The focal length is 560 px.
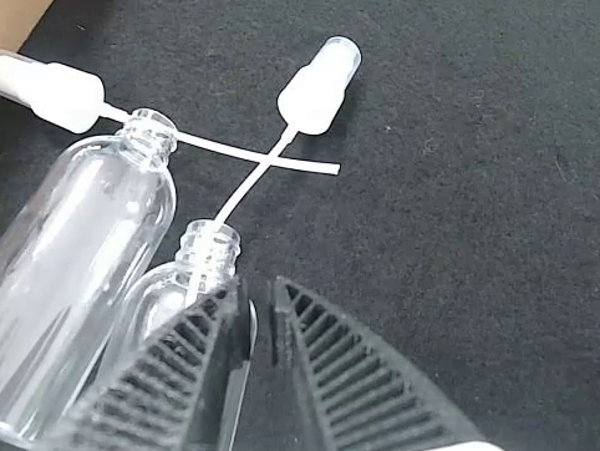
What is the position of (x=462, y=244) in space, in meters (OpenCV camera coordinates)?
(0.062, 0.007, 0.215)

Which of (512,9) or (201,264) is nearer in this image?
(201,264)

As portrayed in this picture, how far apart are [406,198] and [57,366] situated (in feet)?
0.449

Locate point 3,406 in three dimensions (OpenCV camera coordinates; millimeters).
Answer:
(-81, 49, 154)

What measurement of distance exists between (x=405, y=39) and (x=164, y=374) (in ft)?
0.697

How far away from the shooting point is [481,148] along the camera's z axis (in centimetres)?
23.8

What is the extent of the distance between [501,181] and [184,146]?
0.129 m

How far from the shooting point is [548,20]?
0.913ft

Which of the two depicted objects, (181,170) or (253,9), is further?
(253,9)

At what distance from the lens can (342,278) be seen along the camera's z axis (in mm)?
204

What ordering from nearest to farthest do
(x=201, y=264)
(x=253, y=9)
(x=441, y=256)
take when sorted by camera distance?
(x=201, y=264) < (x=441, y=256) < (x=253, y=9)

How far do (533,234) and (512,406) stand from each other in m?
0.068

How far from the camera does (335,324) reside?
0.373 feet

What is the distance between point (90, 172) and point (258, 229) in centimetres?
6.2

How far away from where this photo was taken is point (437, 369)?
19.1 cm

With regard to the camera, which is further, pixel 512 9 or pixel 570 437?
pixel 512 9

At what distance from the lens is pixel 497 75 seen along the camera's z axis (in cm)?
25.8

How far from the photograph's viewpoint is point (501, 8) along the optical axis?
28.0 cm

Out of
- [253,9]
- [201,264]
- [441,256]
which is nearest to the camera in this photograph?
[201,264]

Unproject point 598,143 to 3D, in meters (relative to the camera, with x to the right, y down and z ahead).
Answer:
(0.128, -0.035, 0.244)

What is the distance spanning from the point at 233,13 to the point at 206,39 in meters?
0.021

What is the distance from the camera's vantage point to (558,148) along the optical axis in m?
0.241

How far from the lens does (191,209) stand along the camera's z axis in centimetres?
21.2
